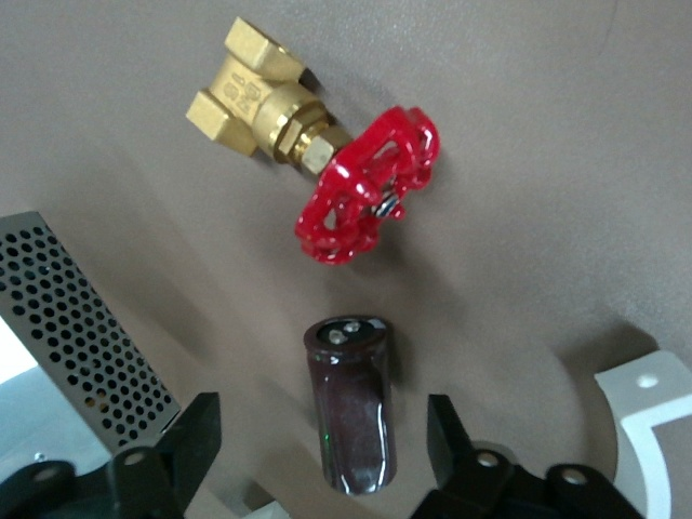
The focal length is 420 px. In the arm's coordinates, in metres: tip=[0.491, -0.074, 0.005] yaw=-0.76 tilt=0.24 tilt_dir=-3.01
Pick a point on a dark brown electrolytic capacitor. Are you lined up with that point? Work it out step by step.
Dark brown electrolytic capacitor: pixel (350, 407)
Where the gripper would land: (323, 422)
Gap right in the image ≈ 0.014 m
Gap up in the image ≈ 0.019 m
Image right, in the arm's axes = (cos(yaw), sin(yaw)) = (cos(-0.76), sin(-0.76)) = (0.725, -0.689)
Image up, in the arm's axes = (-sin(yaw), cos(yaw)) = (0.689, 0.725)
Move = gap right × image right + gap up × image up = 0.014 × (0.725, -0.689) + 0.019 × (0.689, 0.725) = (0.023, 0.004) m
Target = tip + move = (0.491, -0.074) + (0.023, 0.004) = (0.514, -0.070) m
Distance to move = √(0.023² + 0.004²) = 0.023 m
Lined up (within 0.02 m)? 0.023 ≥ 0.02, so no
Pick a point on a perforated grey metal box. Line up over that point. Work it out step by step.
Perforated grey metal box: pixel (77, 336)
Where the gripper would land: (323, 422)
Gap right in the image ≈ -0.098 m
Gap up in the image ≈ 0.034 m
Image right, in the arm's axes = (cos(yaw), sin(yaw)) = (cos(-0.76), sin(-0.76)) = (0.725, -0.689)
Image up, in the arm's axes = (-sin(yaw), cos(yaw)) = (0.689, 0.725)
Move = gap right × image right + gap up × image up = -0.098 × (0.725, -0.689) + 0.034 × (0.689, 0.725) = (-0.048, 0.092) m
Target = tip + move = (0.491, -0.074) + (-0.048, 0.092) = (0.443, 0.018) m
Distance to move = √((-0.048)² + 0.092²) = 0.104 m
Lined up before the move (within 0.02 m)? 0.104 ≥ 0.02, so no
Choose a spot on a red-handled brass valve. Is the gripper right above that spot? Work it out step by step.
Red-handled brass valve: pixel (368, 184)
Where the gripper would land: (323, 422)
Gap right in the image ≈ 0.022 m
Gap up in the image ≈ 0.096 m
Image right, in the arm's axes = (cos(yaw), sin(yaw)) = (cos(-0.76), sin(-0.76)) = (0.725, -0.689)
Image up, in the arm's axes = (-sin(yaw), cos(yaw)) = (0.689, 0.725)
Move = gap right × image right + gap up × image up = 0.022 × (0.725, -0.689) + 0.096 × (0.689, 0.725) = (0.082, 0.054) m
Target = tip + move = (0.491, -0.074) + (0.082, 0.054) = (0.573, -0.020) m
Distance to move = √(0.082² + 0.054²) = 0.098 m
Lined up (within 0.02 m)? 0.098 ≥ 0.02, so no
